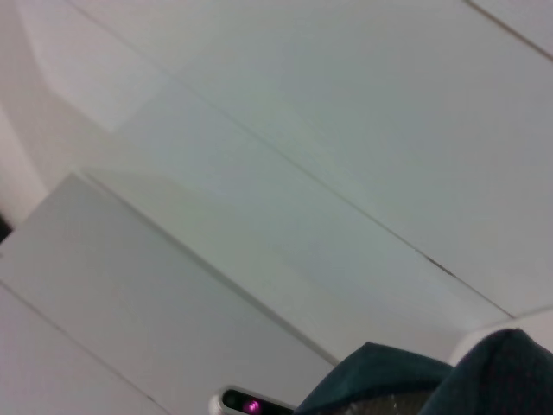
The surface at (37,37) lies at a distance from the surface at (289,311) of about 0.81 meters.
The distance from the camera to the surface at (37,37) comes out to 0.89 meters.
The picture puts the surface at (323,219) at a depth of 0.81 meters.
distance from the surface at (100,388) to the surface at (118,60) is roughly 0.93 meters
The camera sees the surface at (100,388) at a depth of 1.37 meters.
